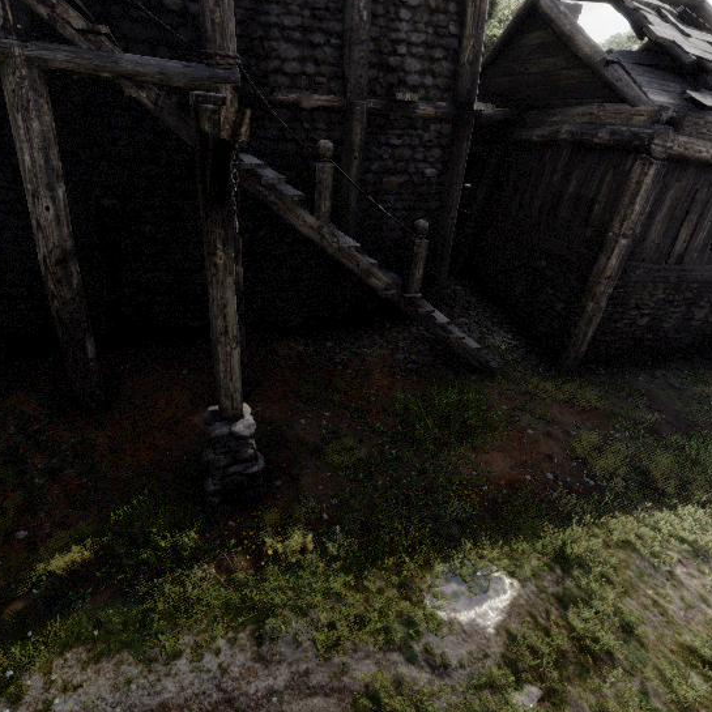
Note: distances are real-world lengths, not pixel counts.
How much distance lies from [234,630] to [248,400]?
4.24 meters

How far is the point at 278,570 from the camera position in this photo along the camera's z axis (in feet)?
16.2

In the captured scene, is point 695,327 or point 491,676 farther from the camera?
point 695,327

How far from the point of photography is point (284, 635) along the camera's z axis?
4173mm

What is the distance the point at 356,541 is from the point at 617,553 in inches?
139

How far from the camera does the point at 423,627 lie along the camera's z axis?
4.42 metres

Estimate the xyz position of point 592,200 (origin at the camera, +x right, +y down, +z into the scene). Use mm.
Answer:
(5235, -3430, 9628)

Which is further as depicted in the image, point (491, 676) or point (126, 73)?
point (126, 73)

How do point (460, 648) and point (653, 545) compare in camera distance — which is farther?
point (653, 545)

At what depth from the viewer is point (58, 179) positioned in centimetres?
548

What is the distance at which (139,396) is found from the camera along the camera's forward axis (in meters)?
7.47

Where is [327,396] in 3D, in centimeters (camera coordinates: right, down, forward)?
(-59, 83, 829)

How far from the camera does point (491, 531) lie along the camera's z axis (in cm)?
585

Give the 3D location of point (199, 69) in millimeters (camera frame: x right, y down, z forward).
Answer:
(-2056, -3711, 5493)

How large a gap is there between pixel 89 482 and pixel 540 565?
608cm

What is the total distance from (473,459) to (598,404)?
3.81 metres

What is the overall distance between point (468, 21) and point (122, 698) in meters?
11.3

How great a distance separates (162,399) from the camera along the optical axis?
24.6 ft

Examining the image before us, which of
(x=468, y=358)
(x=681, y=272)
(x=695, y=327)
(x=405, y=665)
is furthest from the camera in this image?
(x=695, y=327)

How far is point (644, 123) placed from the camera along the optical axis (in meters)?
8.69

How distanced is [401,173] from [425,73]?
1.82m

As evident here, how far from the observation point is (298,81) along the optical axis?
7.85 meters

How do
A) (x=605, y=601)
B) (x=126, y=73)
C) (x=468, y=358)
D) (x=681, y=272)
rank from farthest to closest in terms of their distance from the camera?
1. (x=681, y=272)
2. (x=468, y=358)
3. (x=126, y=73)
4. (x=605, y=601)
